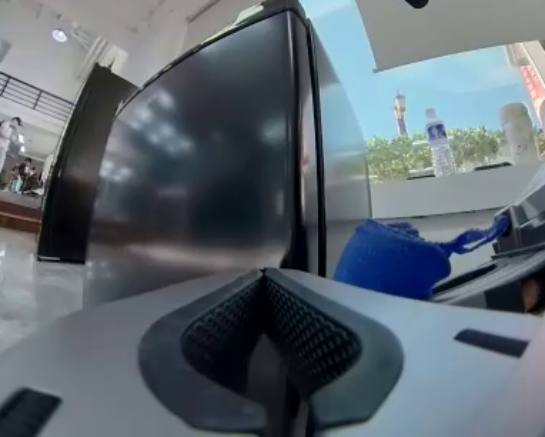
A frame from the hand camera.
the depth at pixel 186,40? That's 1.740 m.
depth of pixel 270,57 The camera is 0.145 m from pixel 270,57.
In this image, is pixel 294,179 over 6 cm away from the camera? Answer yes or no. yes
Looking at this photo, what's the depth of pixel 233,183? Somewhere near 0.158 m.
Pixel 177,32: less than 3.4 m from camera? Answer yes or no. yes
